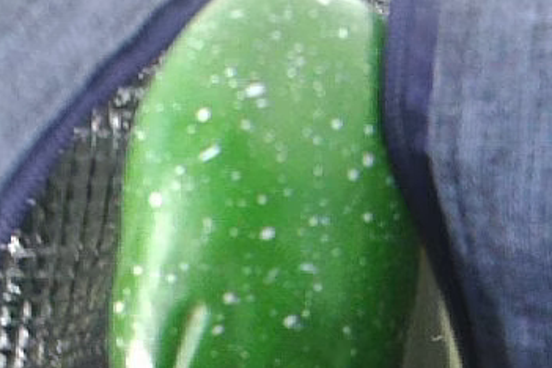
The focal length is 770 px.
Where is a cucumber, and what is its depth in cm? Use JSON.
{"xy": [266, 274], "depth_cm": 8.7}
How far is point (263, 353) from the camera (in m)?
0.088
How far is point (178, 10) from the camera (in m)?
0.104
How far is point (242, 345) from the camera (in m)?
0.088
